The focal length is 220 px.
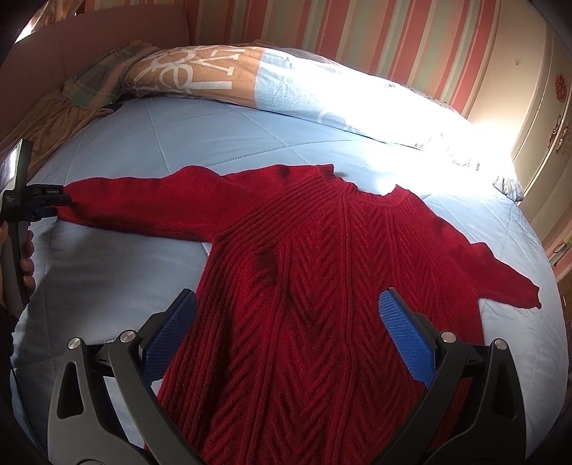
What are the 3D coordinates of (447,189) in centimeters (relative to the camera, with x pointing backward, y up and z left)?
(-47.1, 10.6, -43.2)

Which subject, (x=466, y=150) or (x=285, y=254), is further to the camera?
(x=466, y=150)

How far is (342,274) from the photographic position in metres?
0.248

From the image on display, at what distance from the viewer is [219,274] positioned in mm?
216

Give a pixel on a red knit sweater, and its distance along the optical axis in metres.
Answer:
(321, 272), 0.245 metres

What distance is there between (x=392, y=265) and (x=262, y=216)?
187 mm

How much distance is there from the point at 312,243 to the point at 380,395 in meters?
0.195

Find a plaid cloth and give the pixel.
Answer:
(96, 79)

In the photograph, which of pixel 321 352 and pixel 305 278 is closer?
pixel 321 352

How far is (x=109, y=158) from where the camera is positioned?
0.338 m

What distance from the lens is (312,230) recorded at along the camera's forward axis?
0.286m

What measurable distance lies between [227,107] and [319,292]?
1.933 feet

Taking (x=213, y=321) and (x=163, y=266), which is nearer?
(x=213, y=321)

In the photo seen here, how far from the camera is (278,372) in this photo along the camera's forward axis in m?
0.164

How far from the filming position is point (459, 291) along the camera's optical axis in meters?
0.253

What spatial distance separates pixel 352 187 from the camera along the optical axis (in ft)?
1.156

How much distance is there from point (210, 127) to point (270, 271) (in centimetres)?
40.5

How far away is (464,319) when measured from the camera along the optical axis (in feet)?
0.724

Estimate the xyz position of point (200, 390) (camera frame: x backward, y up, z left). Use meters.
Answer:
(-0.136, -0.133, 0.071)
